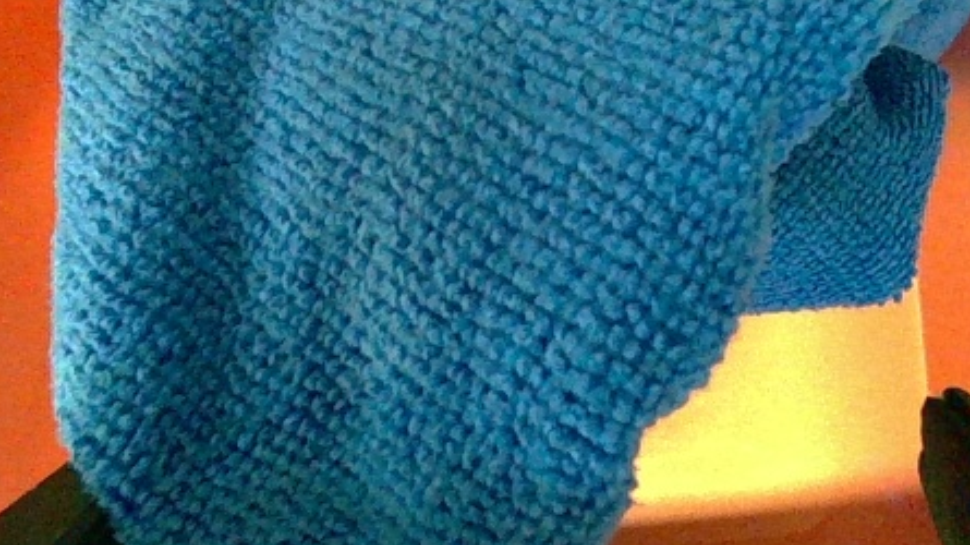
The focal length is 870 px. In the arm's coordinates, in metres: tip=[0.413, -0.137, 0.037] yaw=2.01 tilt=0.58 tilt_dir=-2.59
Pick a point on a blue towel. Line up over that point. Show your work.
Blue towel: at (474, 186)
Going straight down, the gripper lands at: (540, 412)
Offset right in the image ≈ -0.006 m
Offset up in the image ≈ 0.023 m
Image right, in the arm's axes = (cos(yaw), sin(yaw)) = (cos(2.01), sin(2.01)) = (-0.425, 0.905)
Image up, in the arm's axes = (-sin(yaw), cos(yaw)) = (-0.905, -0.425)
Move = offset right × image right + offset up × image up = -0.006 × (-0.425, 0.905) + 0.023 × (-0.905, -0.425) = (-0.018, -0.015) m
Target = tip + move = (0.413, -0.137) + (-0.018, -0.015) = (0.395, -0.152) m
Length of the move = √((-0.018)² + (-0.015)²) = 0.023 m
Lined up before moving (within 0.02 m)? 0.023 ≥ 0.02, so no
